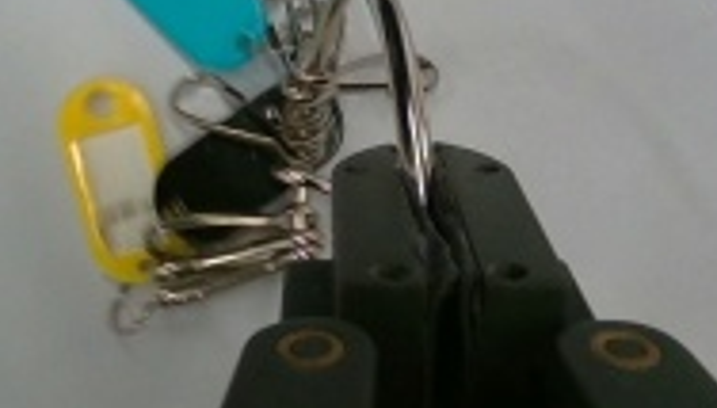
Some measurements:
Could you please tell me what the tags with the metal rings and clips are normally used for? They are normally used for labelling and identifying keys.
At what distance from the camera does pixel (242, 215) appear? 18.5 centimetres.
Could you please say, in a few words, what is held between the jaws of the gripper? A shiny metal ring
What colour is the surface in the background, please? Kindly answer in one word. White
